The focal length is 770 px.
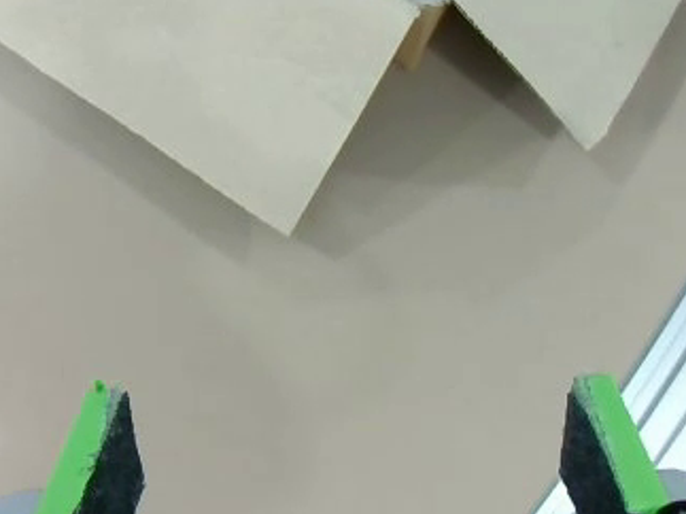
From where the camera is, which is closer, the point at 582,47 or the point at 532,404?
the point at 582,47

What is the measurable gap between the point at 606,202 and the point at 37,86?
12.81 inches

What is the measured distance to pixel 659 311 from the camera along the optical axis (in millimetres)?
406

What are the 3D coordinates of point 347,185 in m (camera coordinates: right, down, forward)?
(0.002, -0.037, 0.406)

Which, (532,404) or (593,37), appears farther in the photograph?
(532,404)

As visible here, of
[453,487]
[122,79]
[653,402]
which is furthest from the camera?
[653,402]

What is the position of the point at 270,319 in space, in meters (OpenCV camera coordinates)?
(-0.038, 0.033, 0.405)

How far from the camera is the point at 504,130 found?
0.405 m

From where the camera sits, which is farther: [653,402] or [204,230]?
[653,402]

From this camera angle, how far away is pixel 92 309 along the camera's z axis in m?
0.406

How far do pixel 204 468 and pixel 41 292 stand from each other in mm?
132

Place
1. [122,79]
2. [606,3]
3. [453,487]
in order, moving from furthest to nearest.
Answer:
[453,487]
[122,79]
[606,3]

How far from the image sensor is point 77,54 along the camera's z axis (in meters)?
0.366

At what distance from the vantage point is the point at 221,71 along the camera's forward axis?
343mm

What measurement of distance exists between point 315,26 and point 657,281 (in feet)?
0.772

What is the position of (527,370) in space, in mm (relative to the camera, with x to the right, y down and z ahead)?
(99, 62, 405)

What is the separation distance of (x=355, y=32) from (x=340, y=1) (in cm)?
1.5

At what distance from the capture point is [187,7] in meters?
0.334

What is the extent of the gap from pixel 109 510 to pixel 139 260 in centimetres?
29.9

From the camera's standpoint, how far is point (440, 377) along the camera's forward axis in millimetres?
405

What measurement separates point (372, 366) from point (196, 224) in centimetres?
12.0

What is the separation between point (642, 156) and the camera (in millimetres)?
405

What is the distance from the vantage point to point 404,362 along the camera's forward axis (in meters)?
0.405
